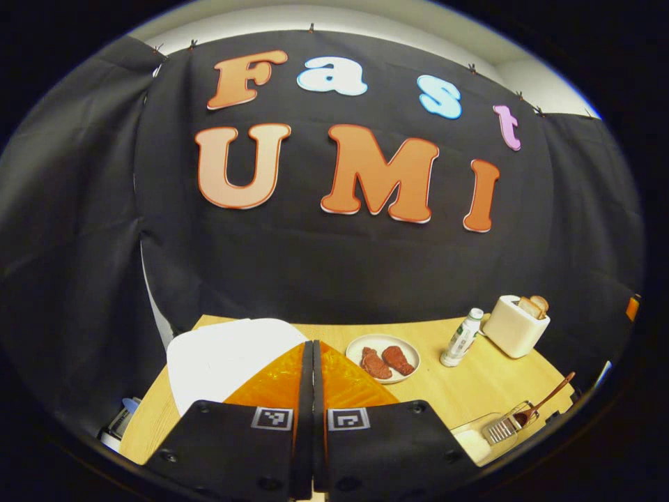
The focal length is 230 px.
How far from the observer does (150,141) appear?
515 millimetres

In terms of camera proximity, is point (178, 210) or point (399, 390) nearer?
point (399, 390)

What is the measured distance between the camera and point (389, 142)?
61.9 cm

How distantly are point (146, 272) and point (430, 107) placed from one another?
1305 mm

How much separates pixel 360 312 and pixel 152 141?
1.084 meters

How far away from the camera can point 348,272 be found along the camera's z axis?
2.417ft

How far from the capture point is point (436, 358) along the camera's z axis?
0.529m

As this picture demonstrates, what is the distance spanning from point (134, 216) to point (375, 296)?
0.968 meters

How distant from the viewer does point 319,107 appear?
568 millimetres

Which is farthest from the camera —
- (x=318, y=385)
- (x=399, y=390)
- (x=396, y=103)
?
(x=396, y=103)

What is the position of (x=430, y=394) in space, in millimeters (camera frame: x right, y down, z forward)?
(239, 380, 388)

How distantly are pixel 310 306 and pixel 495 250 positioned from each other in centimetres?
81.0

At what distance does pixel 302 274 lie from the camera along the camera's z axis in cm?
72.8

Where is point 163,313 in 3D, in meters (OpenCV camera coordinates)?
(-0.739, 0.313, 0.727)

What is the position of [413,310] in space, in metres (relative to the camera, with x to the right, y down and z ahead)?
(0.314, 0.261, 0.809)

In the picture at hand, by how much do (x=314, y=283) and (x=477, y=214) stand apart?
67.6cm

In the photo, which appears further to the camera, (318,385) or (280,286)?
(280,286)

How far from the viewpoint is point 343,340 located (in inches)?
23.96

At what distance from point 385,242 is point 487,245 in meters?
0.467

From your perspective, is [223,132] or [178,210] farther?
[178,210]

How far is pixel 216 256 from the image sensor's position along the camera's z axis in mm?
696

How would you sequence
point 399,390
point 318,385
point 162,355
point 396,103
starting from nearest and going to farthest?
point 318,385 → point 399,390 → point 396,103 → point 162,355

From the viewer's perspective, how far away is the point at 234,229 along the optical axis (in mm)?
669
